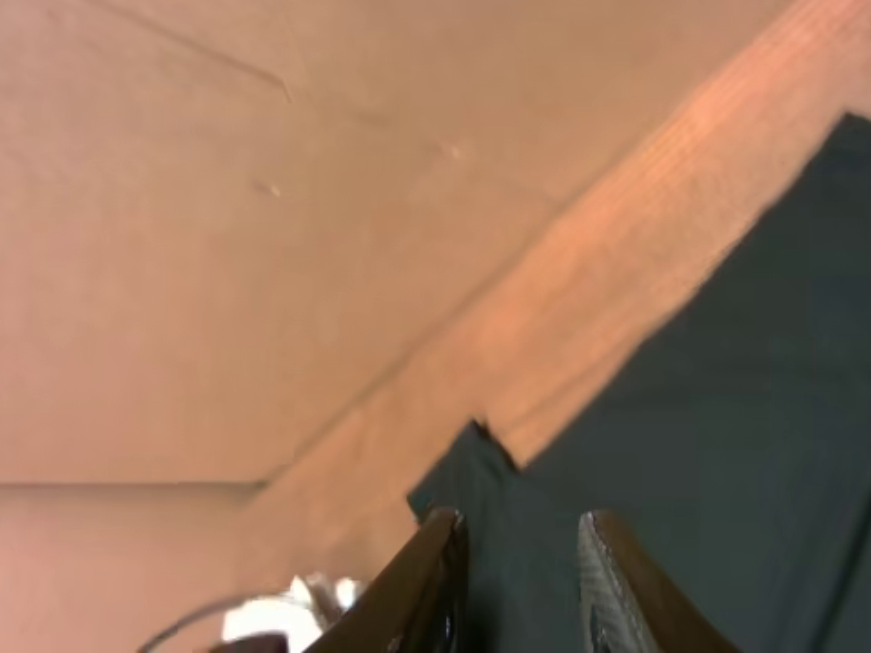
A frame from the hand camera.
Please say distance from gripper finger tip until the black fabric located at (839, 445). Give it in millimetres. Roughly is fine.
298
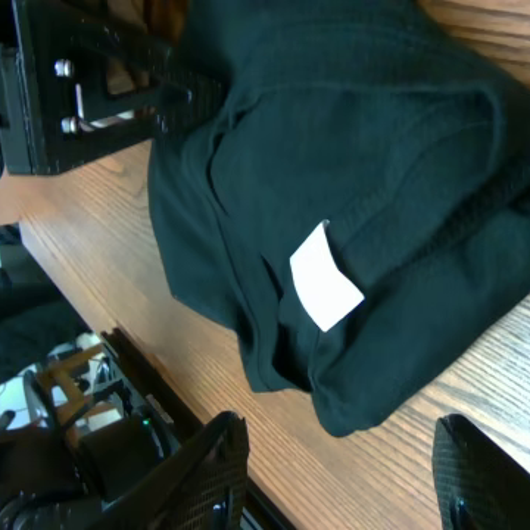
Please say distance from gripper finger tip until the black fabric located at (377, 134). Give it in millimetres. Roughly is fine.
130
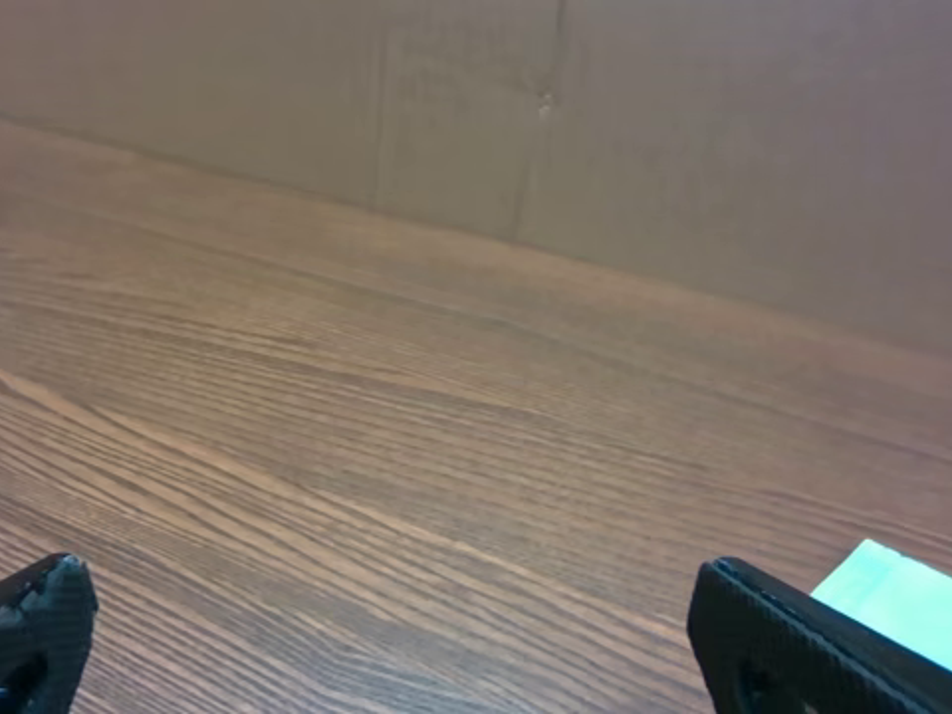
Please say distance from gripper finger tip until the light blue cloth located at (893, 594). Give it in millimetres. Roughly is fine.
343
